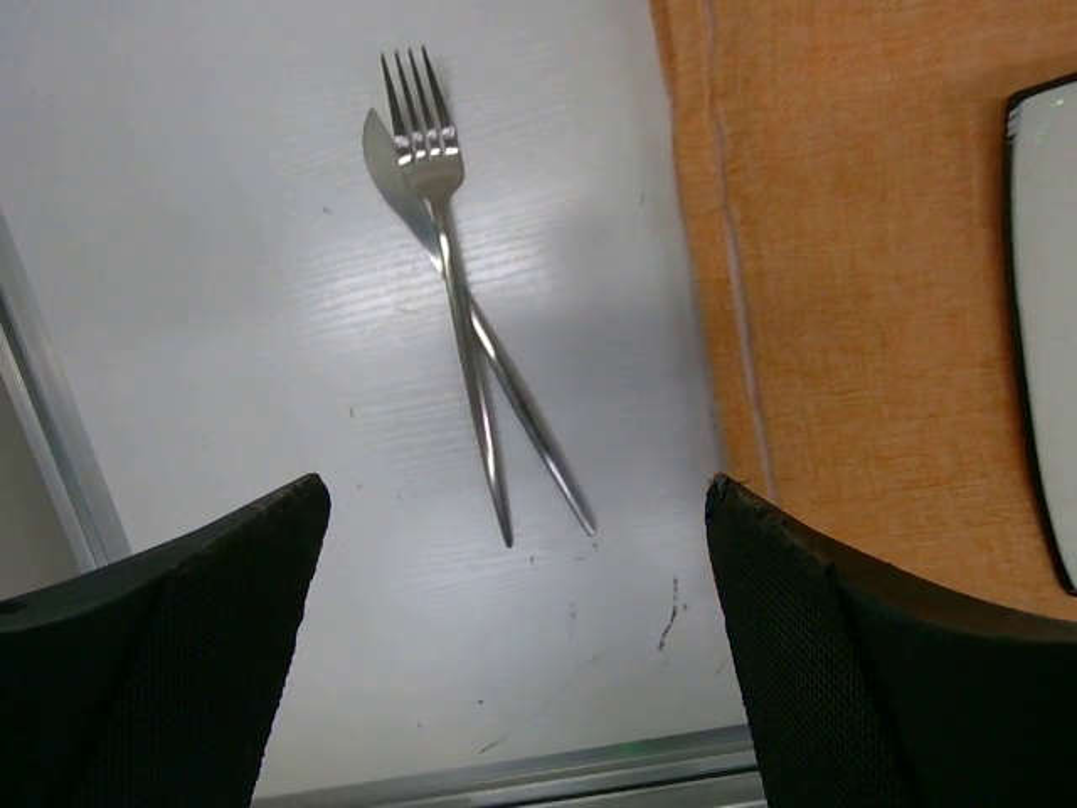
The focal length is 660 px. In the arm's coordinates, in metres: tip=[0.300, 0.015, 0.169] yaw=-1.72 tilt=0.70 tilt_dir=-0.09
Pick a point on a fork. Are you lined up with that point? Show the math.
Fork: at (436, 170)
Where the gripper would land if it went straight down: (545, 380)
Error right in the picture ≈ -0.048 m
Error up in the picture ≈ 0.094 m
Picture right, in the arm's axes = (cos(yaw), sin(yaw)) = (cos(-1.72), sin(-1.72)) = (-0.149, -0.989)
Picture up, in the arm's axes = (-sin(yaw), cos(yaw)) = (0.989, -0.149)
Move = error right × picture right + error up × picture up = -0.048 × (-0.149, -0.989) + 0.094 × (0.989, -0.149) = (0.100, 0.033) m
New position = tip + move = (0.300, 0.015) + (0.100, 0.033) = (0.400, 0.048) m
Length of the move = √(0.100² + 0.033²) = 0.105 m
Lined up (within 0.02 m)? 0.105 ≥ 0.02, so no
